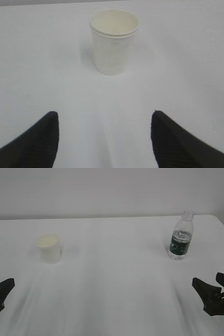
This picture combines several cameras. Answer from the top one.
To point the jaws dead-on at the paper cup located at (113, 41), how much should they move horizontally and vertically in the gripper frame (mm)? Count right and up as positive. (12, 26)
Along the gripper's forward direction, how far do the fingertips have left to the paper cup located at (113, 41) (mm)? 151
